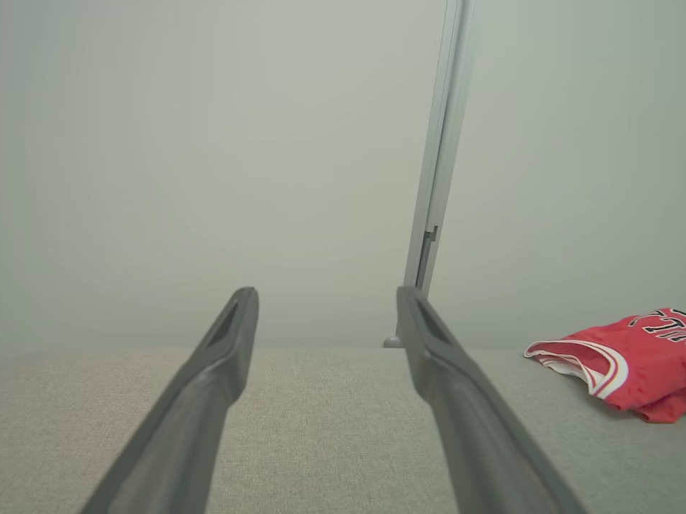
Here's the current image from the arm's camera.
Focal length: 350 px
what depth is the point at (478, 149) at
Answer:
Roughly 74.9 cm from the viewpoint.
Need depth of the point at (119, 406) from the camera.
Answer:
32.8 cm, roughly.
How much is the distance from the point at (119, 406) to the point at (152, 279)?
Answer:
Straight line: 42.6 cm.
Looking at this photo, what's the depth of the point at (514, 361)?
Answer:
That's 49.8 cm.
Find out if the point at (444, 34) is farther than 32 cm from the camera
Answer:
yes
Tell me how far into the scene the point at (11, 81) sits, measured from the camera.
Answer:
The depth is 58.0 cm.
